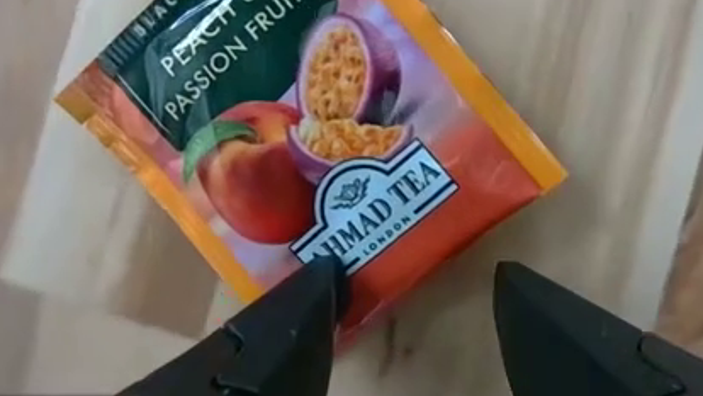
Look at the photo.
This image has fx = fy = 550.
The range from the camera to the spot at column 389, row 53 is 9.4 cm.
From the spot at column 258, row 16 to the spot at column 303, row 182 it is 3.0 cm.
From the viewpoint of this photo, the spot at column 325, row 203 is 9.7 cm away.
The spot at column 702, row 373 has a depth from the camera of 6.1 cm.
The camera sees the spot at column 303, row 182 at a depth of 9.7 cm.
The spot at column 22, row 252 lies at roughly 10.7 cm from the camera.
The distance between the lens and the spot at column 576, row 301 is 8.3 cm.
